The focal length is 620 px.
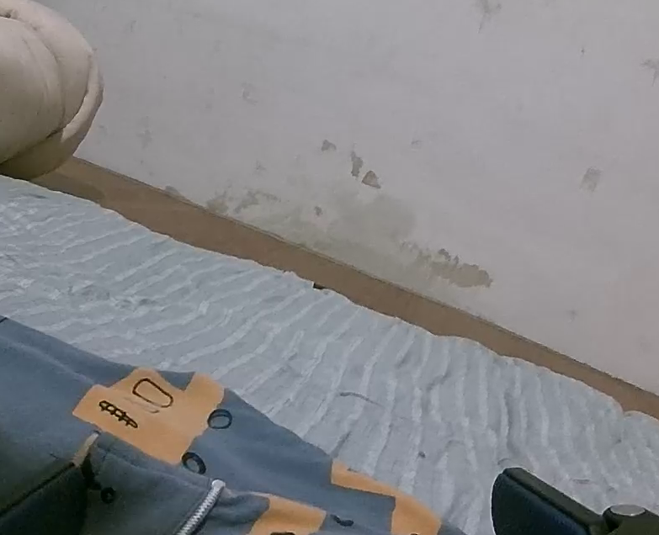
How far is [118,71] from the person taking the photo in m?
1.57

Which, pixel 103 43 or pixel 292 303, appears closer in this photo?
pixel 292 303

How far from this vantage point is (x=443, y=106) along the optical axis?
4.668 feet

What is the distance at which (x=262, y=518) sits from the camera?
0.517 feet

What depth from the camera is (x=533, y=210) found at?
1397mm

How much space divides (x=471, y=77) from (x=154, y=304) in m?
1.20

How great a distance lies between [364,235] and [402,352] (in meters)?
0.97

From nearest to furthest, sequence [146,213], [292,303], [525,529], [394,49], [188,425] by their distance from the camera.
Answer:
[525,529] < [188,425] < [292,303] < [146,213] < [394,49]

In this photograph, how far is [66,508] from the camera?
4.54 inches

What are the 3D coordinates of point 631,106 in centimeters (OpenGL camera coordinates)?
(71.7, 39.1, -133.8)

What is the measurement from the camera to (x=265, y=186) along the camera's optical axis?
4.968ft

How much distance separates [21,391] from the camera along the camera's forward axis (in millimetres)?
191

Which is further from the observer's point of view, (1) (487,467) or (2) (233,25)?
(2) (233,25)

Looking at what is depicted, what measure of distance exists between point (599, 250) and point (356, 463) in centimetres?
126.7

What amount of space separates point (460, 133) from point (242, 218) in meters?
0.56

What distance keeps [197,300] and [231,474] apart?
27.8cm

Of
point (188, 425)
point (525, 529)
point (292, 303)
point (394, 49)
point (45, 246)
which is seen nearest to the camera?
point (525, 529)

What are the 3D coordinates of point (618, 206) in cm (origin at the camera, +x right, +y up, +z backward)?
(67.4, 15.1, -135.7)

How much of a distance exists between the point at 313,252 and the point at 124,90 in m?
0.69

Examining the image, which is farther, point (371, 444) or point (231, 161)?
point (231, 161)

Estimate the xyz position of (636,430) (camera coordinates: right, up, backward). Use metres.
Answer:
(0.278, -0.140, -0.503)

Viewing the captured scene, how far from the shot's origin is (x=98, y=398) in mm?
208

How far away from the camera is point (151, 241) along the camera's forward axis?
566 mm
